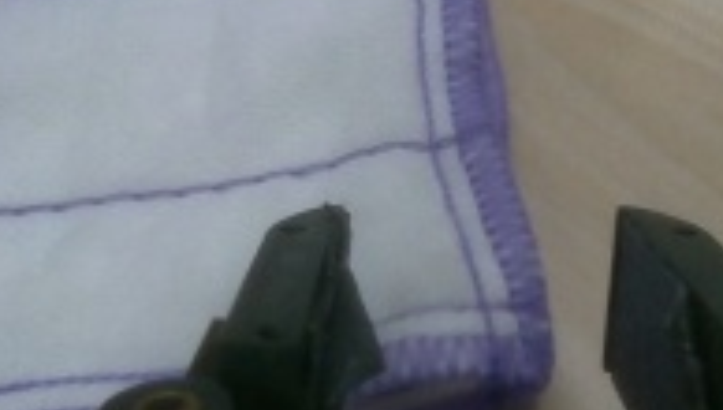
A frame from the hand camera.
| the spot at pixel <702, 318> depth from viewpoint | 2.9 in |
| range to the spot at pixel <642, 318> | 3.5 in |
| distance from camera to the spot at pixel <314, 20> | 6.3 in |
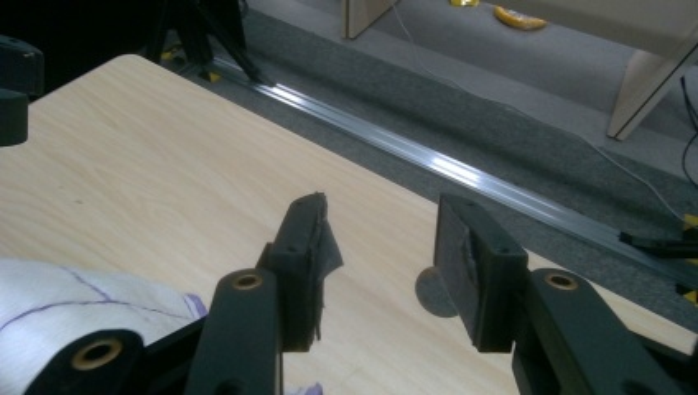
| the spot at pixel <132, 270> depth from viewpoint | 13.1 in |
| range to the spot at pixel <478, 119> | 52.4 in |
| distance from camera to the spot at pixel <484, 111> | 53.4 in |
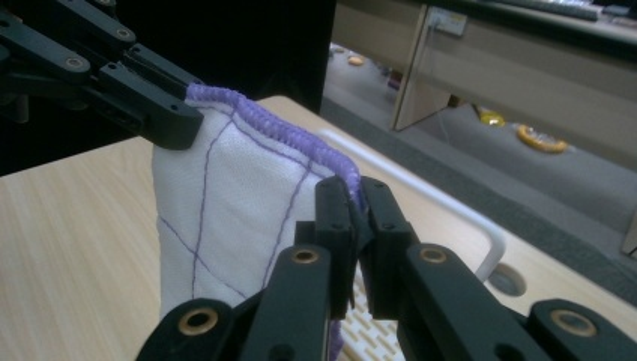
| the spot at pixel <427, 83> depth from viewpoint | 64.5 in |
| range to the spot at pixel <498, 221> | 53.3 in |
| distance from camera to the spot at pixel <134, 92> | 5.1 in |
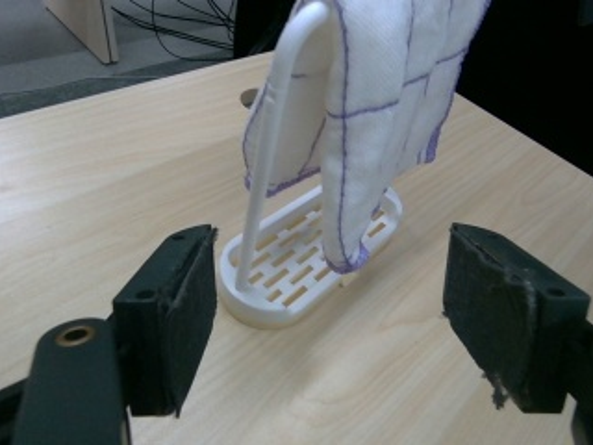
| the spot at pixel <0, 193> depth from viewpoint | 11.5 in |
| range to the spot at pixel <302, 62> | 6.0 in |
| distance from camera to the spot at pixel <377, 327> | 10.9 in |
